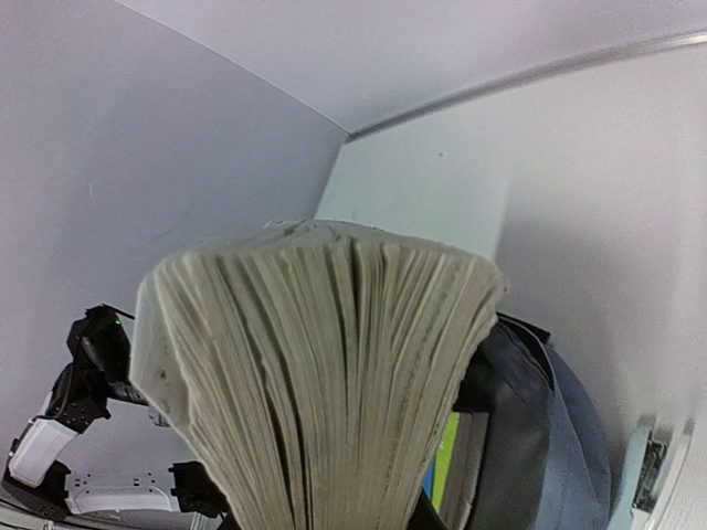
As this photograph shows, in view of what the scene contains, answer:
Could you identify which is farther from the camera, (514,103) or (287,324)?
(514,103)

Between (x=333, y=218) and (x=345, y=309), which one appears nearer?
(x=345, y=309)

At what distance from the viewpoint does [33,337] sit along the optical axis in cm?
53.6

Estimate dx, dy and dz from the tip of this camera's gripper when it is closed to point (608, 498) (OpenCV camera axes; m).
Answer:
(0.179, 0.110, 0.091)

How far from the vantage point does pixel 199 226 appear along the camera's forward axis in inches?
28.19

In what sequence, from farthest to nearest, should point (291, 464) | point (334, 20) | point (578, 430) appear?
point (334, 20), point (578, 430), point (291, 464)

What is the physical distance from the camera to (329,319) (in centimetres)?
6.4

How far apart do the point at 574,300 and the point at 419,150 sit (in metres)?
0.381

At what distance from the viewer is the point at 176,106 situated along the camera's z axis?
26.47 inches

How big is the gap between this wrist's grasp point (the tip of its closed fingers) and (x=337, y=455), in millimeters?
35

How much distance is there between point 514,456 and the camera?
0.903ft

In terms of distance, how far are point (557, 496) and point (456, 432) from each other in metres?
0.112

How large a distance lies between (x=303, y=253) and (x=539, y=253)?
14.59 inches

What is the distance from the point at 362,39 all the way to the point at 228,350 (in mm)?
634

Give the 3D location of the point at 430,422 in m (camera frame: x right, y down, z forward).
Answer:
(0.016, 0.030, 0.067)

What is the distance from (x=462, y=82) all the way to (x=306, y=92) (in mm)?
358

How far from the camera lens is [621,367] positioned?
0.258m

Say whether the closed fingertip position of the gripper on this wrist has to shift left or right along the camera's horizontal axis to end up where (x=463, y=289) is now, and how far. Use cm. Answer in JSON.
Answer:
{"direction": "right", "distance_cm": 1.9}

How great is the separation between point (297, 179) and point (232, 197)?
0.516 ft

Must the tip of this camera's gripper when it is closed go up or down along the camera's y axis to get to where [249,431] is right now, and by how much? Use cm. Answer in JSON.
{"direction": "up", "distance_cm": 2.2}

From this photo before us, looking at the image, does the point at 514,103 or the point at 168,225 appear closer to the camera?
the point at 514,103

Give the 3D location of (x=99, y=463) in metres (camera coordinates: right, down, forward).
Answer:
(-0.508, 0.409, 0.602)

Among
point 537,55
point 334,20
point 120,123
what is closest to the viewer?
point 537,55

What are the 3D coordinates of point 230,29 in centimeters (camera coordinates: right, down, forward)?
(-22.4, -46.0, 62.0)

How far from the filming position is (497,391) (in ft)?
1.072

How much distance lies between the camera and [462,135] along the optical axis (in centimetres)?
53.4

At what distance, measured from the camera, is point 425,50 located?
20.95 inches
